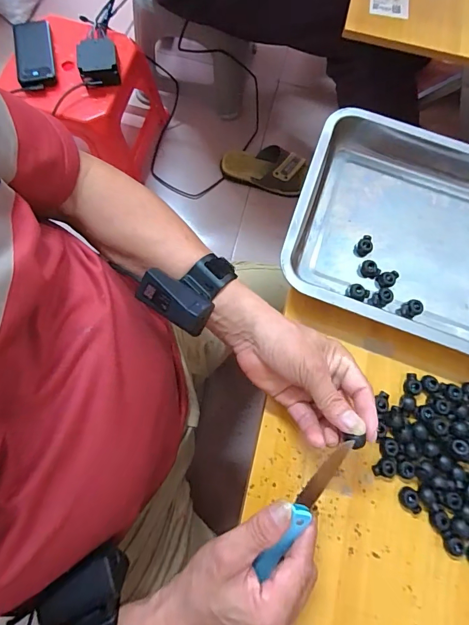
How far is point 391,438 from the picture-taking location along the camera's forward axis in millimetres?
409

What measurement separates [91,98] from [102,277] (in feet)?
1.910

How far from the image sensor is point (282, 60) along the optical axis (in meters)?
1.014

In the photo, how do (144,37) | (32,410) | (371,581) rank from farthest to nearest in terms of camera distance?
(144,37)
(371,581)
(32,410)

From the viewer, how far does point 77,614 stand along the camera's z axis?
34.9 cm

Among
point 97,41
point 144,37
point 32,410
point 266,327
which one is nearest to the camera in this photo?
point 32,410

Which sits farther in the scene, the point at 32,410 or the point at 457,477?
the point at 457,477

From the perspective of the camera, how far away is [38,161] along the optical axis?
0.989ft

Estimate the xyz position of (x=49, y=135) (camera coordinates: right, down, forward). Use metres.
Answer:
(-0.165, -0.161, 0.317)

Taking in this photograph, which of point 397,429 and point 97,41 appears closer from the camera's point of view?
point 397,429

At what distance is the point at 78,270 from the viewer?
341mm

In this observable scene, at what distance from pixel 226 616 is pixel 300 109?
3.899 ft

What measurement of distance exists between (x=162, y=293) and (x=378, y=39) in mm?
507

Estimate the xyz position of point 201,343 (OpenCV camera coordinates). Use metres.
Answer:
(-0.046, 0.035, 0.542)

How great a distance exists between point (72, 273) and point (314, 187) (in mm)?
276

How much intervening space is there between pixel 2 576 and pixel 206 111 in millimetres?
1034

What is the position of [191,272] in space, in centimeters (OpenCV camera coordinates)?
(-4.2, -4.3, 36.6)

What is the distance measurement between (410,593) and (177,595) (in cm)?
21.7

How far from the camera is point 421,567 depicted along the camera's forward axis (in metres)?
0.403

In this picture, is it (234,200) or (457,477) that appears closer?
(457,477)

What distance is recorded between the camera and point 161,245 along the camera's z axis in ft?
1.184

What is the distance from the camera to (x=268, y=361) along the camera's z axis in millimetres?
351

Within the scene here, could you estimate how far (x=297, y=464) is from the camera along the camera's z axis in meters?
0.410
